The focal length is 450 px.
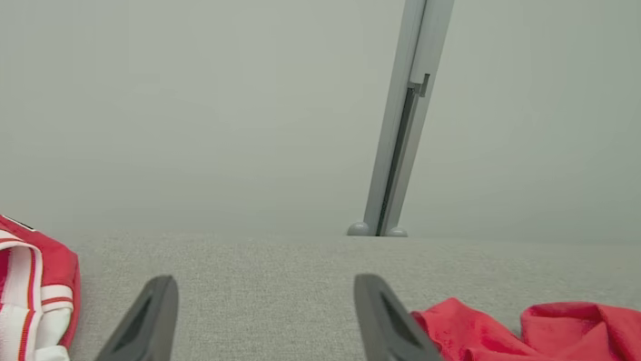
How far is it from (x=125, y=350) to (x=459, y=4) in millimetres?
738

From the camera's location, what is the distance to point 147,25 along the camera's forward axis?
2.183 ft

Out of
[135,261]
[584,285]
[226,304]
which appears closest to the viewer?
[226,304]

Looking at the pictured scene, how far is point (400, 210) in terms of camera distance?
826 mm

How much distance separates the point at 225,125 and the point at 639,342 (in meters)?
0.607

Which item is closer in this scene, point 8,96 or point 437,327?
point 437,327

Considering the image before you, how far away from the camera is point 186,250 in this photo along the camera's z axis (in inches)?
16.38

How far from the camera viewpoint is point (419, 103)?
76.1 cm

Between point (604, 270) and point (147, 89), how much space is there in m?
0.646

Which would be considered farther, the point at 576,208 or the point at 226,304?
the point at 576,208

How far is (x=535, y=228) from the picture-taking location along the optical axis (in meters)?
0.874

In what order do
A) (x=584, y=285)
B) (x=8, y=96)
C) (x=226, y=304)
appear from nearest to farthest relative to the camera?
(x=226, y=304) < (x=584, y=285) < (x=8, y=96)

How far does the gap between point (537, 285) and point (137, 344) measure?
1.391 ft

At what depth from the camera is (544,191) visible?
2.777 feet

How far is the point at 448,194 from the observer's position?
0.824 meters

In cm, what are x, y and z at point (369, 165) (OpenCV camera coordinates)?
(8.2, -2.2, 79.8)

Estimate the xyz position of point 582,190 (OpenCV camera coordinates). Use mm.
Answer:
(473, 21, 856)

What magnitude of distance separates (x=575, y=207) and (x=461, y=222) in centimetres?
21.3

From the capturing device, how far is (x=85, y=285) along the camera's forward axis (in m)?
0.340

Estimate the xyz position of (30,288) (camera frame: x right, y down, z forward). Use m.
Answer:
(-0.184, 0.067, 0.258)

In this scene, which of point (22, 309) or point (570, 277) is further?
point (570, 277)

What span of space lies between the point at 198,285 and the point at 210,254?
0.059m

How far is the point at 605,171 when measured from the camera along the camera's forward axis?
848mm
